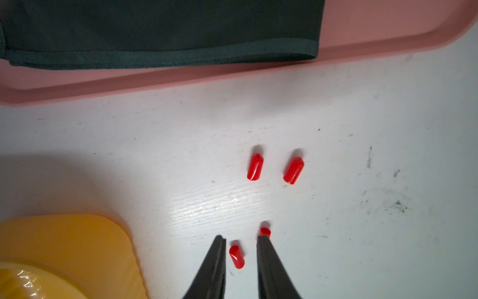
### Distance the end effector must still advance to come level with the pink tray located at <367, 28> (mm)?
roughly 86 mm

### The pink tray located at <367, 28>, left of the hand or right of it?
right

